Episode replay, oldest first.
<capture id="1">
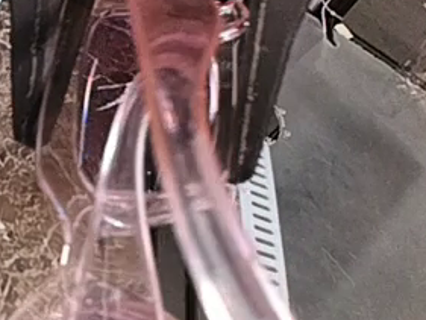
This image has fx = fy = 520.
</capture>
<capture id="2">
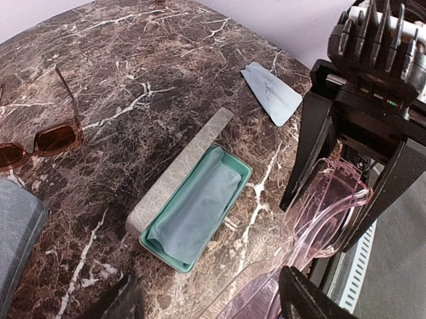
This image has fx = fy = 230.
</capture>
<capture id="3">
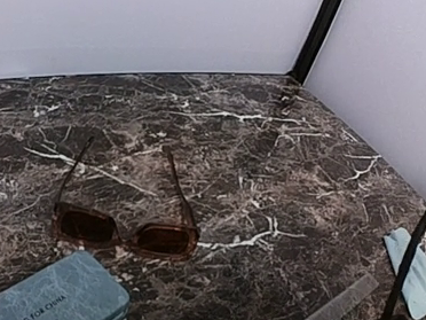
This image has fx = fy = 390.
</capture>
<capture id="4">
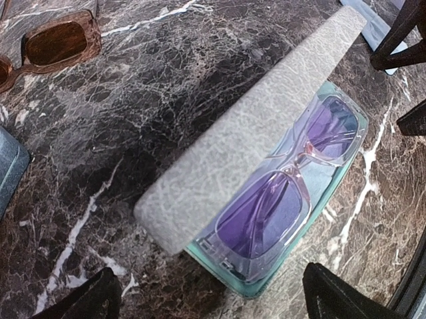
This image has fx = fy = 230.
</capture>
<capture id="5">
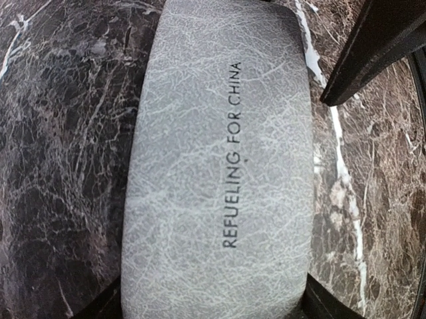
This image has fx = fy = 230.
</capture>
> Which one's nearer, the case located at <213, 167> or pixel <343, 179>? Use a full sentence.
Of the case located at <213, 167> and pixel <343, 179>, the shallower in depth is the case located at <213, 167>.
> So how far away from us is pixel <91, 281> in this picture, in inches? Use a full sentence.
Pixel <91, 281> lies at roughly 3.7 in from the camera.
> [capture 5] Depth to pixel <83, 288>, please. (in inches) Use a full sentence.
Seen from the camera, pixel <83, 288> lies at a depth of 3.7 in.
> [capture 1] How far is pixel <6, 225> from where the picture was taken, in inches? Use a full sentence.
Seen from the camera, pixel <6, 225> lies at a depth of 10.7 in.
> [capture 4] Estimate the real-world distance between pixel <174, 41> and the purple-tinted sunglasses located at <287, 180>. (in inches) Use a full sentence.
distance from pixel <174, 41> to the purple-tinted sunglasses located at <287, 180> is roughly 5.5 in
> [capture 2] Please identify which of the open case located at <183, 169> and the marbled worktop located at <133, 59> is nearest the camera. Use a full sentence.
Of the marbled worktop located at <133, 59> and the open case located at <183, 169>, the one nearer the lens is the open case.
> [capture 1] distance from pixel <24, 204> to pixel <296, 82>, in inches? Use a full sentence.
From pixel <24, 204> to pixel <296, 82> it is 14.5 in.
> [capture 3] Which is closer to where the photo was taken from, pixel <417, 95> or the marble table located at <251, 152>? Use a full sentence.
Between pixel <417, 95> and the marble table located at <251, 152>, the one that comes first in depth is the marble table located at <251, 152>.
